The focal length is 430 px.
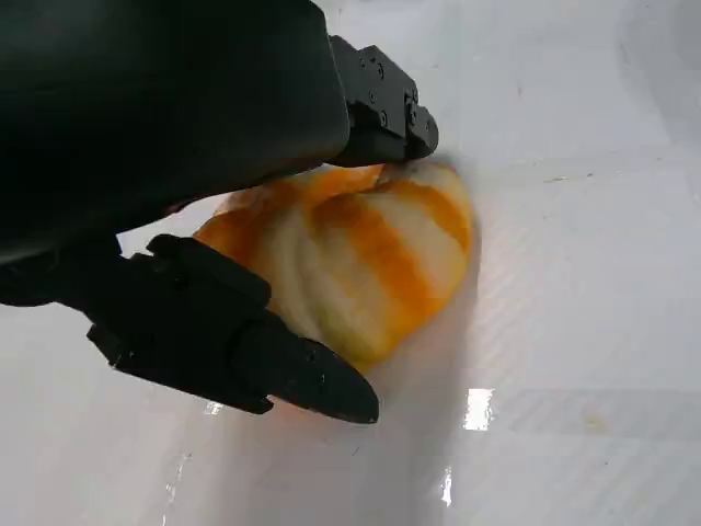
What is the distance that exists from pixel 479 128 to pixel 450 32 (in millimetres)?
93

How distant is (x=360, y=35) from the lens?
0.945 feet

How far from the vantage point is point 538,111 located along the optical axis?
7.38 inches

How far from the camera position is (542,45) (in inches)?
8.39

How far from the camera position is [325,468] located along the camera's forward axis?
13.3 cm

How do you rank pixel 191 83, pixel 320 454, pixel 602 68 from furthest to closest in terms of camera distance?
pixel 602 68
pixel 320 454
pixel 191 83

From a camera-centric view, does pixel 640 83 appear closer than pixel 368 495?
No

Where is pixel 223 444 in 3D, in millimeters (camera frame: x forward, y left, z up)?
(152, 47, -64)

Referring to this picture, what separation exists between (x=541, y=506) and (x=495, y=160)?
0.128m

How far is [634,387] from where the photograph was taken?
114 mm

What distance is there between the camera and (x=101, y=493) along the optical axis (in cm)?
15.9

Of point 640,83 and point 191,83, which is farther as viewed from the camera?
point 640,83

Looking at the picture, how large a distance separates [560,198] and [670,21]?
0.111 meters

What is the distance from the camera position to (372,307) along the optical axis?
0.130 metres

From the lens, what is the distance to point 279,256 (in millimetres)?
122

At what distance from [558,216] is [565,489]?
0.089m

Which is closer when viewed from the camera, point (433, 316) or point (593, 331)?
point (593, 331)

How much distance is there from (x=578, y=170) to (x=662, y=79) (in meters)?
0.057

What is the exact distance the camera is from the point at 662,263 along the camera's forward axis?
0.130 meters

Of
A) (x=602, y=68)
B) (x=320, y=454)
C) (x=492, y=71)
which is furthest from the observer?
(x=492, y=71)

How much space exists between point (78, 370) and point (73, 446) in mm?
40

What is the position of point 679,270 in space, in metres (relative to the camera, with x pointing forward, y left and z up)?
(0.127, -0.097, -0.002)

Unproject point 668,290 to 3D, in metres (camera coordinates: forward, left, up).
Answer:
(0.125, -0.092, -0.008)
